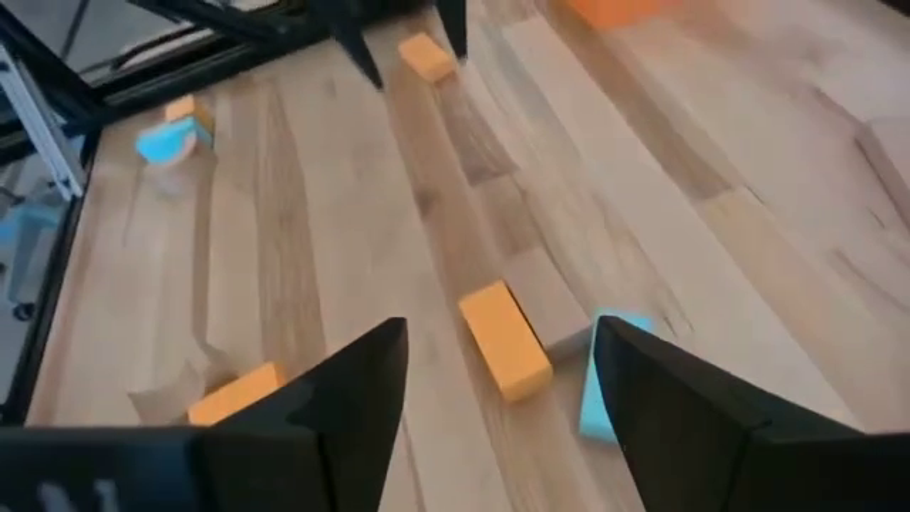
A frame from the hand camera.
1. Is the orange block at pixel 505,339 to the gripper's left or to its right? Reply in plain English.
Relative to my fingers, the orange block at pixel 505,339 is on my right.
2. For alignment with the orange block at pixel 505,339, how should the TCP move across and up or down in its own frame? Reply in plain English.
The sideways and vertical offset from the gripper's axis to the orange block at pixel 505,339 is 0.014 m to the right and 0.074 m down.
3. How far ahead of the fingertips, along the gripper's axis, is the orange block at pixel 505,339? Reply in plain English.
Along the tool axis, the orange block at pixel 505,339 sits beyond the tool tip by 0.126 m.
